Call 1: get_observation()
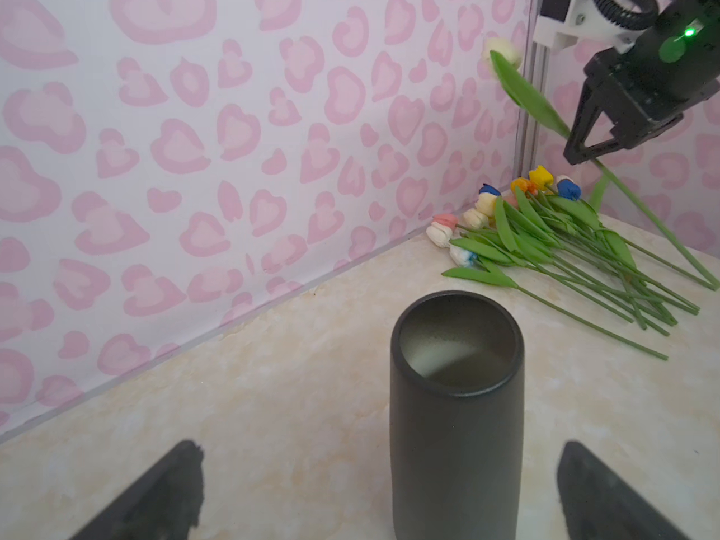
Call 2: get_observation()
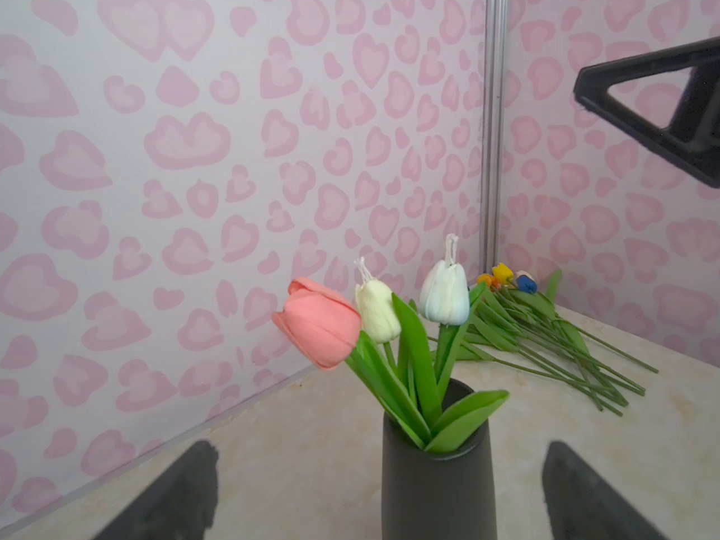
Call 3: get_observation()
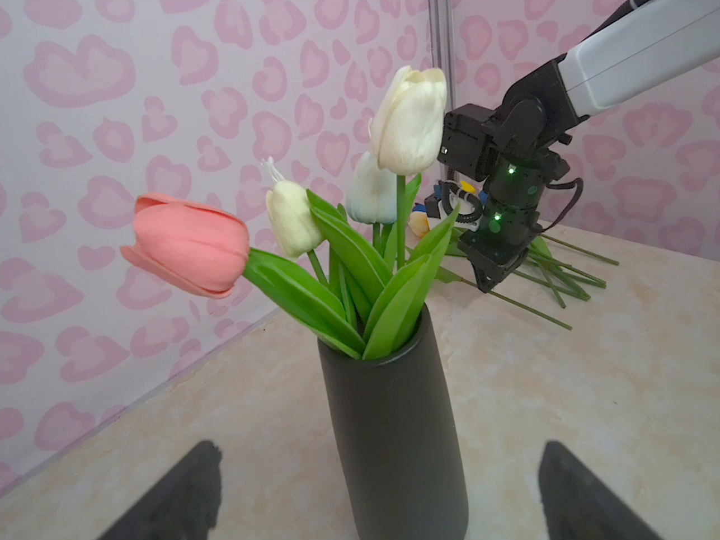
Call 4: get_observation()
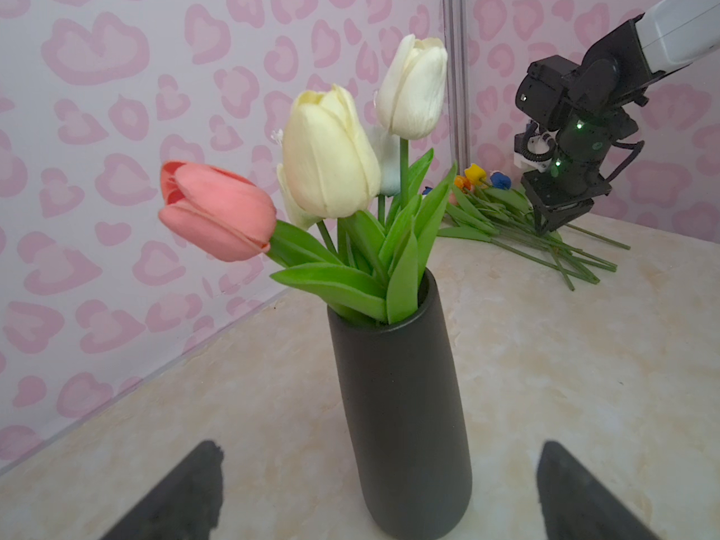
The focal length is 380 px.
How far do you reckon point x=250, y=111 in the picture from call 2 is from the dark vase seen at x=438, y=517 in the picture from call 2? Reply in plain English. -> roughly 48.9cm
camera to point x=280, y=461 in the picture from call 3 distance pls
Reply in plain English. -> Somewhere near 41.2cm.
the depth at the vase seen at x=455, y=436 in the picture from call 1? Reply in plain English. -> 19.2cm, roughly.
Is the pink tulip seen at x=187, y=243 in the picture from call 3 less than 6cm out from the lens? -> no
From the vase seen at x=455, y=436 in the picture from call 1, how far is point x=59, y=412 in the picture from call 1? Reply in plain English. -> They're about 50.9cm apart.
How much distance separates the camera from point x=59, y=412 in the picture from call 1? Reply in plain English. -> Roughly 48.0cm from the viewpoint.
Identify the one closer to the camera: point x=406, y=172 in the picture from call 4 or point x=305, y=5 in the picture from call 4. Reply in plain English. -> The nearer one is point x=406, y=172 in the picture from call 4.
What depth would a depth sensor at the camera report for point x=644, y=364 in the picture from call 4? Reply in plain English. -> Maybe 39.8cm.
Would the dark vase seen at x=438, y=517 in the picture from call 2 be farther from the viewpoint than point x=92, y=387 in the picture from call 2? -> no
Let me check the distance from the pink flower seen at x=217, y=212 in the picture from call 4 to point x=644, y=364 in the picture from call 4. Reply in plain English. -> About 45.7cm, straight-line.
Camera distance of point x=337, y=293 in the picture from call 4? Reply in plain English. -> Depth: 18.7cm.
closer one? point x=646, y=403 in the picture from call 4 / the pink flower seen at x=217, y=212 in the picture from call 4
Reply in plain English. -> Looks like the pink flower seen at x=217, y=212 in the picture from call 4.
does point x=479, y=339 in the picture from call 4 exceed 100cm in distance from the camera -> no
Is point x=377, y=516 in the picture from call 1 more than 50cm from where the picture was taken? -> no
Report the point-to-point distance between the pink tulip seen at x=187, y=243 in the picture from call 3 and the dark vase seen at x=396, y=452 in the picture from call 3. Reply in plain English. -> Close to 17.2cm.
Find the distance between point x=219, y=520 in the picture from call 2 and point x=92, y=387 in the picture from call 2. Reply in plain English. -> It comes to 22.5cm.
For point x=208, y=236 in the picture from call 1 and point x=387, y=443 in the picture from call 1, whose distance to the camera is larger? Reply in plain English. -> Looks like point x=208, y=236 in the picture from call 1.
